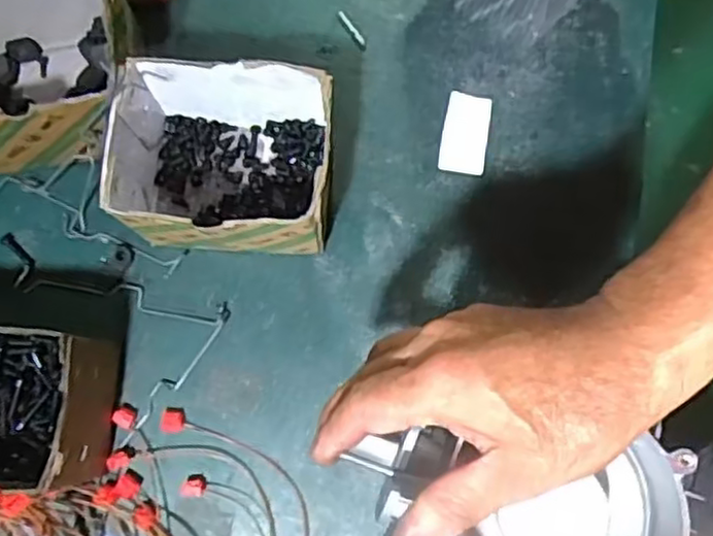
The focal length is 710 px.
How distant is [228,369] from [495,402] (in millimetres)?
288

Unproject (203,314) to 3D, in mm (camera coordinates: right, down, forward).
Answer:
(-115, 35, 535)

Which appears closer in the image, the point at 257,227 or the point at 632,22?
the point at 257,227

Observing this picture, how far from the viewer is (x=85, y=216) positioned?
0.543 m

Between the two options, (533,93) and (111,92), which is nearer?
(111,92)

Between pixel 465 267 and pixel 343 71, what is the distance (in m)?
0.184

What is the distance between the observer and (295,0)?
576 mm

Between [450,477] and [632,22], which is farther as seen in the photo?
[632,22]

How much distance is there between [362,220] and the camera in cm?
54.9

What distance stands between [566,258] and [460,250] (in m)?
0.081

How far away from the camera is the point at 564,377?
284 millimetres

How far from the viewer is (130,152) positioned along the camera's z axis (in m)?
0.510

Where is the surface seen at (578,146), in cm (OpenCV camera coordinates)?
(17.3, -9.5, 55.7)

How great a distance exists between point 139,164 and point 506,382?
13.34 inches

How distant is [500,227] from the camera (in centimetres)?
54.6

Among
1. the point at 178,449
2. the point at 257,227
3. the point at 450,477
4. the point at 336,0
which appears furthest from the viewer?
the point at 336,0

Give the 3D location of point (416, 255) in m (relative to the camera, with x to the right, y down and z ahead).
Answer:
(0.046, -0.010, 0.543)

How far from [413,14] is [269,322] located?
27.3cm

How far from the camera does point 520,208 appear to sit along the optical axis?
1.799ft

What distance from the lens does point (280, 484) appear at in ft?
1.705

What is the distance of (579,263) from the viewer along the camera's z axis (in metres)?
0.542

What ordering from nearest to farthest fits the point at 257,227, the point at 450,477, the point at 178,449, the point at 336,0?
the point at 450,477 → the point at 257,227 → the point at 178,449 → the point at 336,0

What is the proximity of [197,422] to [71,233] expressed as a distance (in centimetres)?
17.3
